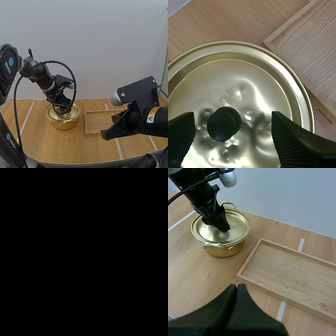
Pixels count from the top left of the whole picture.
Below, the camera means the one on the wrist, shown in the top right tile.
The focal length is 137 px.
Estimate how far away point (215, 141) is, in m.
0.128
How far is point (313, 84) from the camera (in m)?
0.204
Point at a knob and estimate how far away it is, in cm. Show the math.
Position in the image: (224, 124)
Edges: (213, 113), (233, 134)
Size in pixels = √((233 - 213)² + (134 - 113)²) = 29 px
True size ≈ 2.3 cm
Depth = focal length × true size / size in pixels = 137 × 2.3 / 29 = 10.9 cm
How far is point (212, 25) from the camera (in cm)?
22.9
